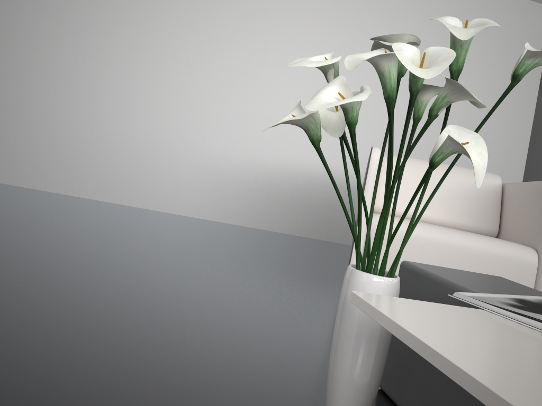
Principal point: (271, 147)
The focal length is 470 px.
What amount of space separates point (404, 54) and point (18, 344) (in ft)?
3.15

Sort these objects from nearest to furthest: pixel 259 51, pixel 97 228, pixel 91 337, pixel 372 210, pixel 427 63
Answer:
pixel 427 63, pixel 372 210, pixel 91 337, pixel 97 228, pixel 259 51

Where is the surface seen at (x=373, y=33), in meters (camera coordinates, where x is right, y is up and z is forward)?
(0.88, 0.97, 3.97)

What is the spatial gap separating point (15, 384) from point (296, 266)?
176cm

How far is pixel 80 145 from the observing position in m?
3.45

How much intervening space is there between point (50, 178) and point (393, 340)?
9.80 feet

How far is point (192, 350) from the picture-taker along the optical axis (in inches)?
44.7

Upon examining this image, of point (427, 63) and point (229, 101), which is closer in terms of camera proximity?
point (427, 63)

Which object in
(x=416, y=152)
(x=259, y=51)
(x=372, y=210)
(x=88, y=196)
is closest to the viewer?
(x=372, y=210)

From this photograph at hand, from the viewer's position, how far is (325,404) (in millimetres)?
998

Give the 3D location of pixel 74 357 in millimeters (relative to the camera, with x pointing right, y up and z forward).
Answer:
(-413, -441, 978)

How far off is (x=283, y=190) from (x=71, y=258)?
87.3 inches

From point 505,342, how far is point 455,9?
4.08m

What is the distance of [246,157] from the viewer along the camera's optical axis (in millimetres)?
3719

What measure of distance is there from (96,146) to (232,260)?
5.62 feet

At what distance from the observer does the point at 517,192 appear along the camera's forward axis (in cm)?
219

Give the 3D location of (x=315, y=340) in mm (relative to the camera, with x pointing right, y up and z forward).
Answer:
(131, -575, 1382)

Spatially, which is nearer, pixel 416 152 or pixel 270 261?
pixel 270 261

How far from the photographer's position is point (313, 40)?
12.6 feet

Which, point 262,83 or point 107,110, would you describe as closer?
point 107,110

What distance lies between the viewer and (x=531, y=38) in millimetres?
4301

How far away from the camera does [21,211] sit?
8.01 feet

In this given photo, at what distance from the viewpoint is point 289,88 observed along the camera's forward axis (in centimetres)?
380
